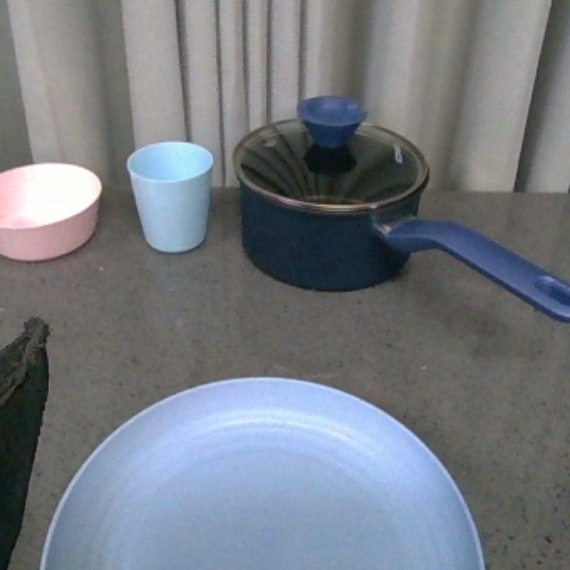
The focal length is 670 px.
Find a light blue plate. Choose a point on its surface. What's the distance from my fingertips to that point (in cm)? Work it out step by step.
Where the fingertips would meet: pixel (316, 352), depth: about 10.0 cm
Light blue plate: pixel (264, 497), depth: about 38.5 cm
Ahead = object depth - fingertip depth = 38.5 - 10.0 = 28.5 cm
Right of the fingertips: about -0.8 cm
Down from the fingertips: about 14.8 cm
Total distance = sqrt(ahead^2 + right^2 + down^2) = sqrt(28.5^2 + (-0.8)^2 + 14.8^2) = 32.1 cm
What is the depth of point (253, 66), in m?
0.637
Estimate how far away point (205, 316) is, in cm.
53.6
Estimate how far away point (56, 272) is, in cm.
58.3
